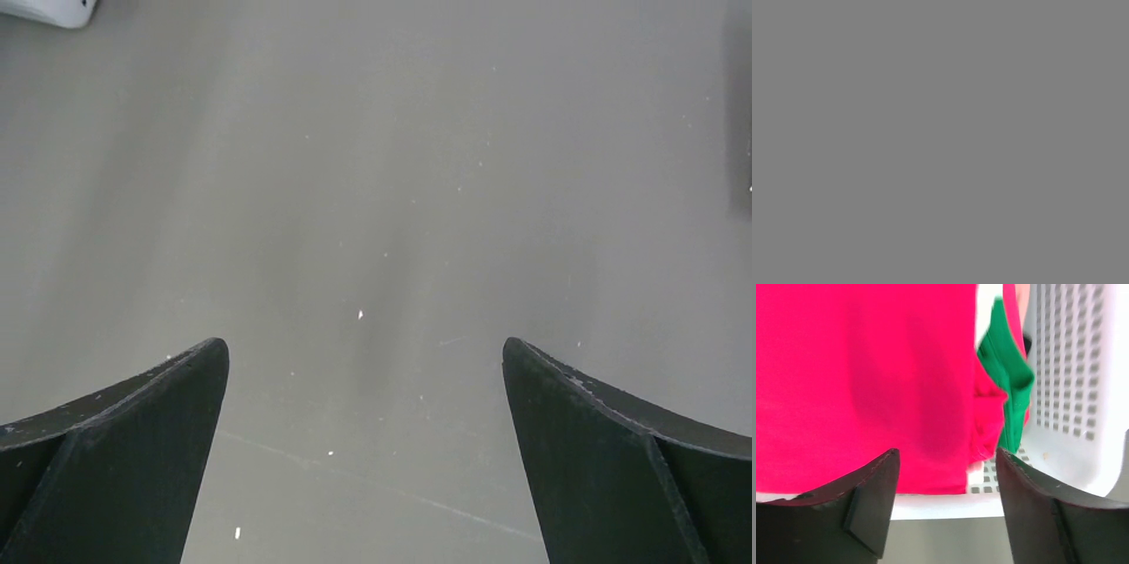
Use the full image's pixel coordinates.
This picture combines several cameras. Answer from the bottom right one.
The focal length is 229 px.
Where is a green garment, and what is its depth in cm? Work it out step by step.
Pixel: (1007, 377)
Edge pixels: (992, 305), (1021, 434)
Span in the image = √((1021 - 992)² + (434 - 305)²) = 132 px
True span ≈ 10.7 cm
Distance from the camera = focal length × true span / span in the image = 229 × 10.7 / 132 = 18.6 cm
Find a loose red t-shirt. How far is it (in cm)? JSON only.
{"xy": [860, 371], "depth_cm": 16.4}
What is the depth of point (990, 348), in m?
0.173
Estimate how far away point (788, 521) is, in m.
0.050
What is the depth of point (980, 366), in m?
0.174
